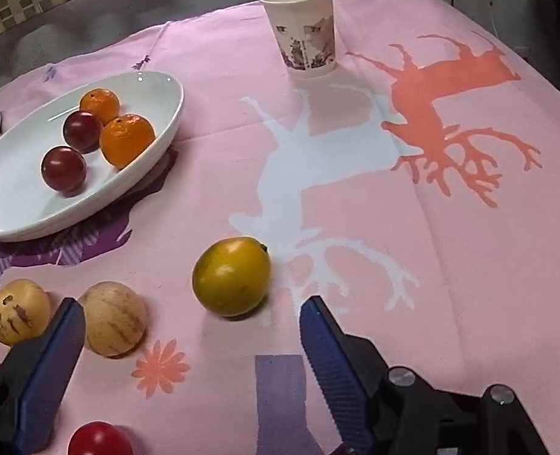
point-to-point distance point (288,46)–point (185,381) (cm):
29.6
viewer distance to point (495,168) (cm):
21.5
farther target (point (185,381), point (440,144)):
point (440,144)
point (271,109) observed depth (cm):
32.1
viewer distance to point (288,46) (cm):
32.6
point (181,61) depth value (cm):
42.4
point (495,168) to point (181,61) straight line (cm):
37.5
